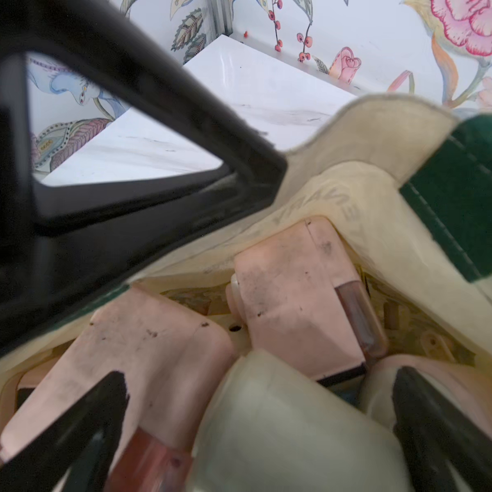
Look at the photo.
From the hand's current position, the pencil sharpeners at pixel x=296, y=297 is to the right.
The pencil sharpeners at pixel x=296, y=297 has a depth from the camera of 0.137 meters.
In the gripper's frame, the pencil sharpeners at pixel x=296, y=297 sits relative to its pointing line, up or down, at 0.001 meters up.
